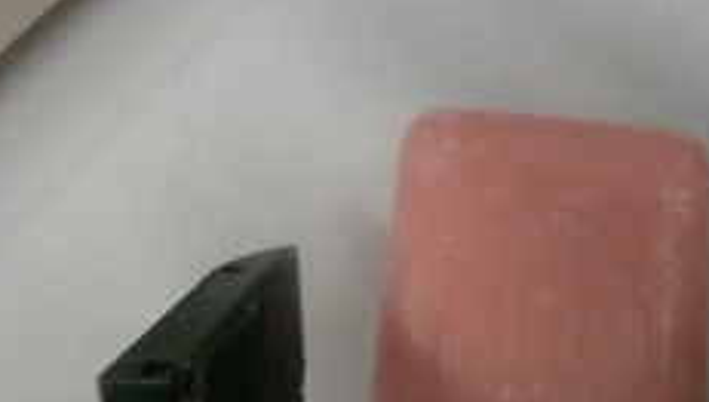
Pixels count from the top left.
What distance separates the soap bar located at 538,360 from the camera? 96 millimeters.
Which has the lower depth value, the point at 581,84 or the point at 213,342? The point at 213,342.
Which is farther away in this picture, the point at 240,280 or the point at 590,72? The point at 590,72.
